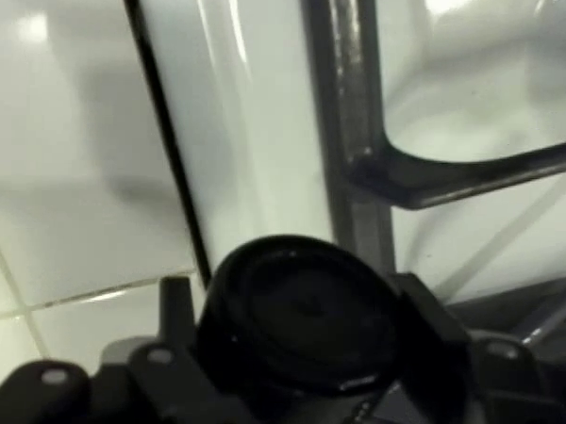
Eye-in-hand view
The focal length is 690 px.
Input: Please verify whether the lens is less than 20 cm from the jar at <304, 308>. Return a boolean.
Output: true
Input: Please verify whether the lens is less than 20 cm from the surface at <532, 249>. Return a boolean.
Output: false
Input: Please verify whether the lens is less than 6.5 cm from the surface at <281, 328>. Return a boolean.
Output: false
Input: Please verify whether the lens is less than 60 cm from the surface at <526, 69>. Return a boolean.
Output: true
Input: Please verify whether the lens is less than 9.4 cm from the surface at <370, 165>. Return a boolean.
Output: false
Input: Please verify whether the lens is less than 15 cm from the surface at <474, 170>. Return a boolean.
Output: false
